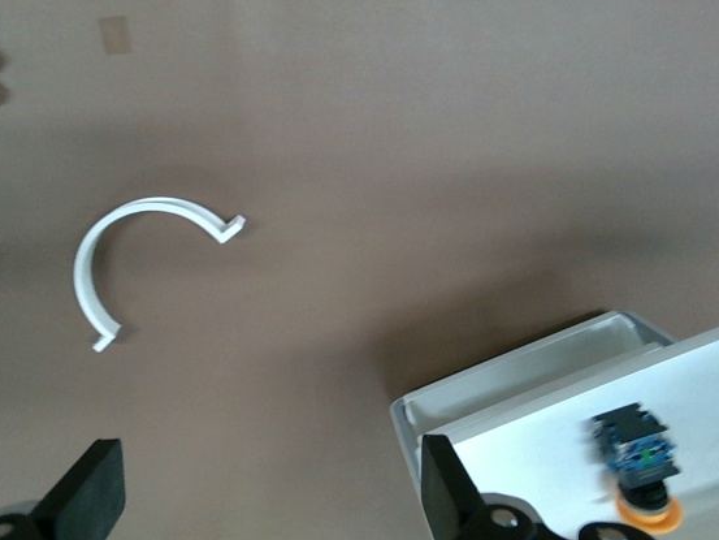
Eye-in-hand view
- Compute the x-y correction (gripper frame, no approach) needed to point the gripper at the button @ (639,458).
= right by 28.2 centimeters / down by 12.5 centimeters
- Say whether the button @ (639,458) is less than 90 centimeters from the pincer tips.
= yes
